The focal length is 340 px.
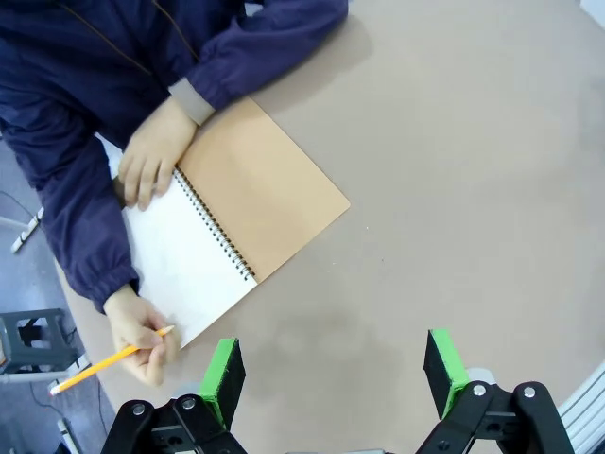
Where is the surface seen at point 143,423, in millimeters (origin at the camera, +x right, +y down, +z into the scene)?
(-48, 57, 84)

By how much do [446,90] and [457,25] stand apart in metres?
0.124

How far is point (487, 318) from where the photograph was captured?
12.47 inches

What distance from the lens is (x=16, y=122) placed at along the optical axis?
33.1cm

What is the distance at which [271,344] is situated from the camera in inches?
14.39

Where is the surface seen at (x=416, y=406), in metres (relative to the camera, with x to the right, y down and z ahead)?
(0.121, 0.184, 0.317)

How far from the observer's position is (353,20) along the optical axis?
423 millimetres

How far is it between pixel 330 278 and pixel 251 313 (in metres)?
0.098

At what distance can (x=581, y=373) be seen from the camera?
27.3 centimetres

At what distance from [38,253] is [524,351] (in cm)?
232.5

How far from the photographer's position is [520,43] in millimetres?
359

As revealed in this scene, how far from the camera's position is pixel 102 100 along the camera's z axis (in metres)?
0.405

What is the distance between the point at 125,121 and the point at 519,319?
58.2 centimetres

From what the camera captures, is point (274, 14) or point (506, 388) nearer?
point (506, 388)

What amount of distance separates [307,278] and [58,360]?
173.0 centimetres

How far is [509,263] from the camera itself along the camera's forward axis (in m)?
0.321

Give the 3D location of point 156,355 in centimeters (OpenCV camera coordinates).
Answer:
(-16.6, 14.0, 34.8)

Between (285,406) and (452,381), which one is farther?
(285,406)

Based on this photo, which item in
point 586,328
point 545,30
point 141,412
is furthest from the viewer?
point 545,30

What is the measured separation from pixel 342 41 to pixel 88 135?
39.0cm

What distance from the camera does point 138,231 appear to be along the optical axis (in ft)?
1.415

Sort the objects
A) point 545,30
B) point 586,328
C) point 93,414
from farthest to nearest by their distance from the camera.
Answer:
point 93,414
point 545,30
point 586,328

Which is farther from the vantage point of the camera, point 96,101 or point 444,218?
point 96,101
